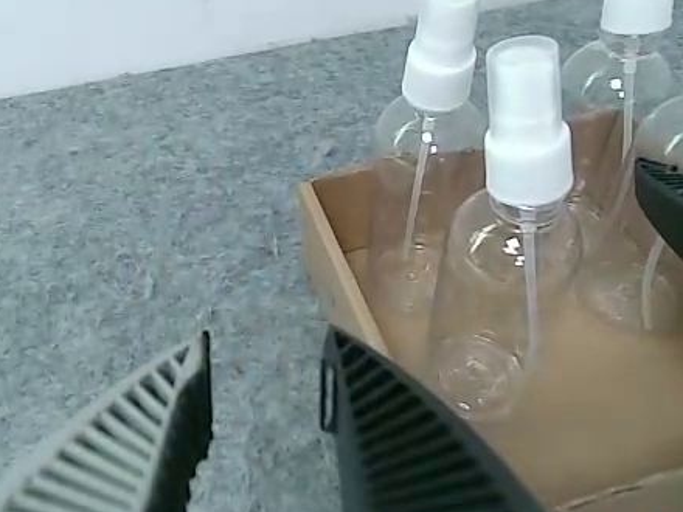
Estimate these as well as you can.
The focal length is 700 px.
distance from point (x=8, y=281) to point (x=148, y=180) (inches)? ~4.2 inches
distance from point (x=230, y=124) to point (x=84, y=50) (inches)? ~5.4 inches
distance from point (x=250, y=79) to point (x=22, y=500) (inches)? ~17.9 inches
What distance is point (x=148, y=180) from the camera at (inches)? ~17.4 inches
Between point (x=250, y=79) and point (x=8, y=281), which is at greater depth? Point (x=250, y=79)
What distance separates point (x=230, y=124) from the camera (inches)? ~18.8 inches
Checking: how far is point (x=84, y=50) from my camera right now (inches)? ~20.2 inches
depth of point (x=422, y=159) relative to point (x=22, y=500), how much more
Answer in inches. ~8.3 inches
